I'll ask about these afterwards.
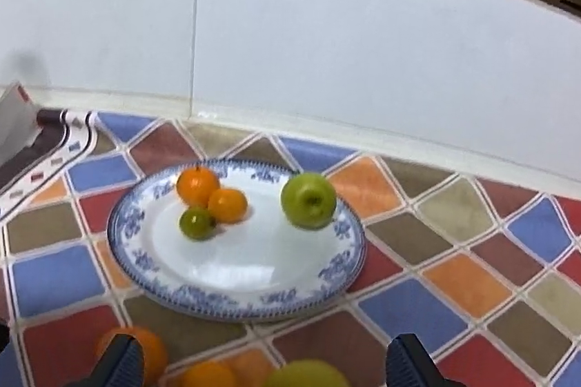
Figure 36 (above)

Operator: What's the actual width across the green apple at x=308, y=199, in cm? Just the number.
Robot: 5.0
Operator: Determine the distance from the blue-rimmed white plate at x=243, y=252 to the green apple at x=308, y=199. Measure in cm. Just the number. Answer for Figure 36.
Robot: 7.1
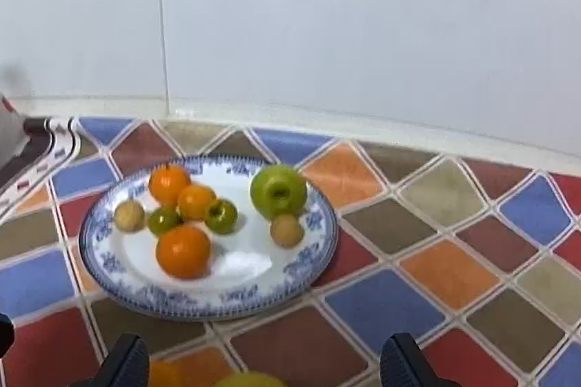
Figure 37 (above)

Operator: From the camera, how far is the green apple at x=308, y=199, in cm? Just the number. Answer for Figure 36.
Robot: 36.2
